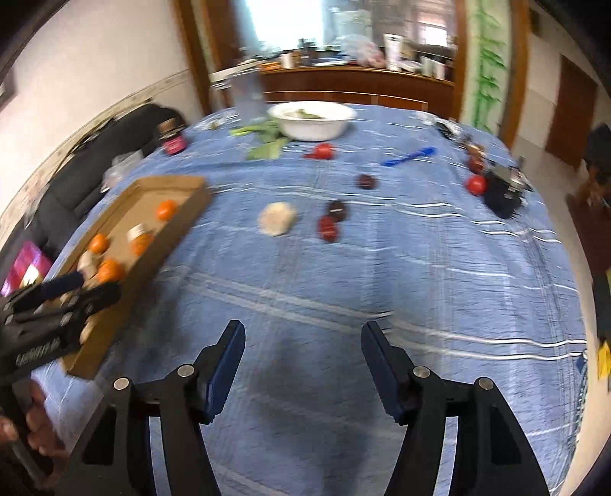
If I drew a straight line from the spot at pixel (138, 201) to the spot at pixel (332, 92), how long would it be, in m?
0.848m
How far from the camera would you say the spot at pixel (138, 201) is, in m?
0.359m
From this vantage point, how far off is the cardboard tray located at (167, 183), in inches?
12.7in
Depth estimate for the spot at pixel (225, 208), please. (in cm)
29.4cm
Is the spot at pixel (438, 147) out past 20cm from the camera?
yes
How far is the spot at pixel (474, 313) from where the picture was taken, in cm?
16.6cm
